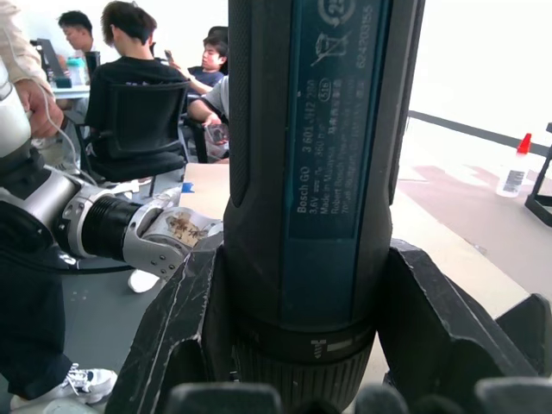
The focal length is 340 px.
**Can you tell how far the point at column 176, row 213 is from the camera?**
30.1 cm

**Need depth of the point at column 465, row 292 from the camera.**
6.4 cm

**Depth of the point at column 20, row 151 from the viewer?**
25.5 cm

**Is the point at column 440, row 285 farther from the camera than the point at column 203, row 196? Reply YES or NO.**
NO

**Estimate the distance from the camera to the point at column 344, row 268.**
6.7 cm

**Distance of the point at column 193, row 263 from camera < 3.5 cm? Reply YES or NO.**
NO

